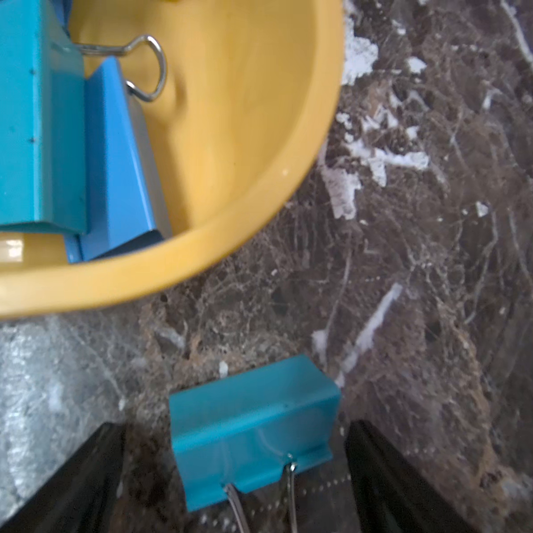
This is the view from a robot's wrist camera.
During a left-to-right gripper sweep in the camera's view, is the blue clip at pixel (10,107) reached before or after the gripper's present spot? before
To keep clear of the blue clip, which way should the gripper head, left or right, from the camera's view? right
